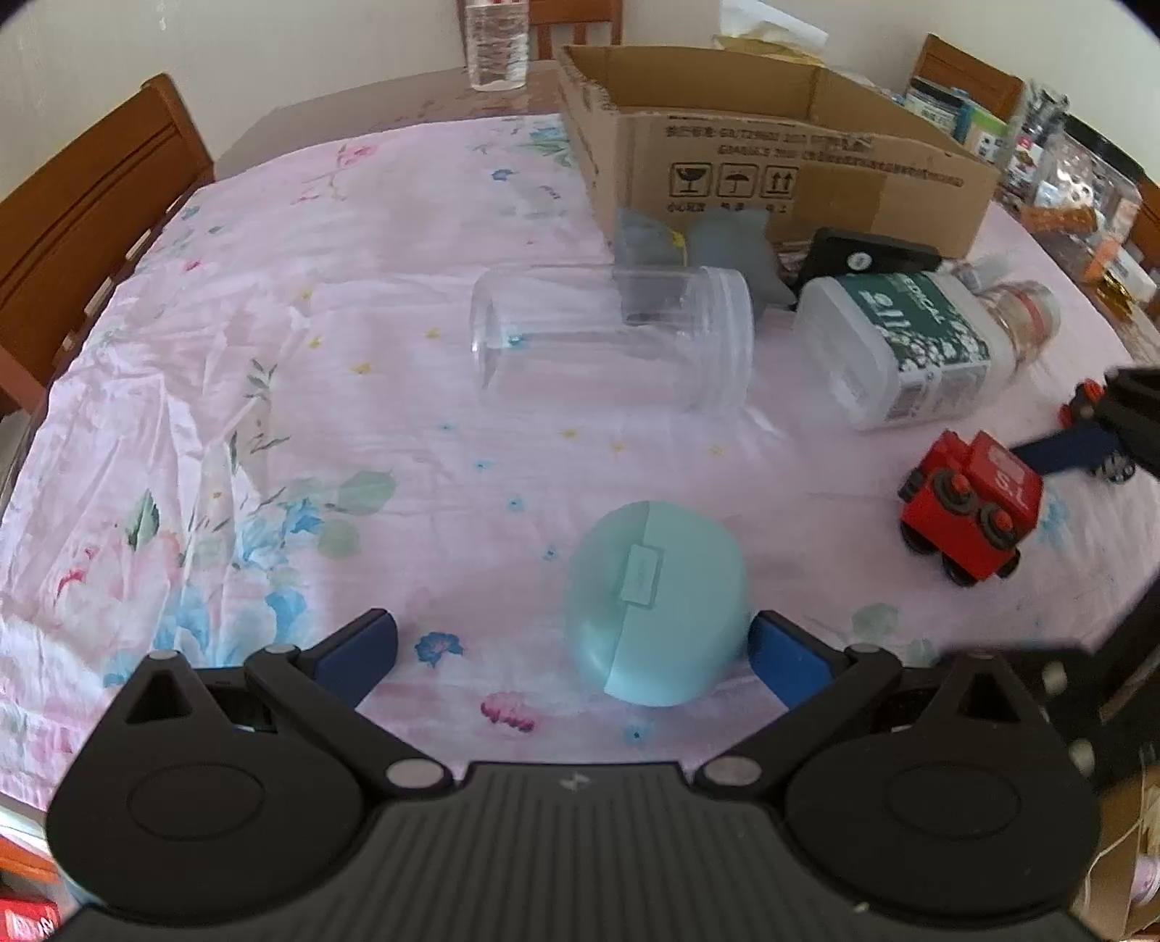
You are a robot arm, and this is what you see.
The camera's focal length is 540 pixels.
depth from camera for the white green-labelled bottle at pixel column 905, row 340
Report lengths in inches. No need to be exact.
Roughly 6 inches.
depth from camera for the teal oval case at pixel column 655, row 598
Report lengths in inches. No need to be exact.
Roughly 5 inches.
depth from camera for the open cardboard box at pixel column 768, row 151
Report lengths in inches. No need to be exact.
Roughly 8 inches.
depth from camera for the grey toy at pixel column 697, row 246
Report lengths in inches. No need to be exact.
Roughly 8 inches.
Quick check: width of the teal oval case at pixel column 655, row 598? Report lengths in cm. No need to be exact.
I'd estimate 5 centimetres.
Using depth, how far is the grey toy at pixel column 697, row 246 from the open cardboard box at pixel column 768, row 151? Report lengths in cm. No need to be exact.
I'd say 7 centimetres.
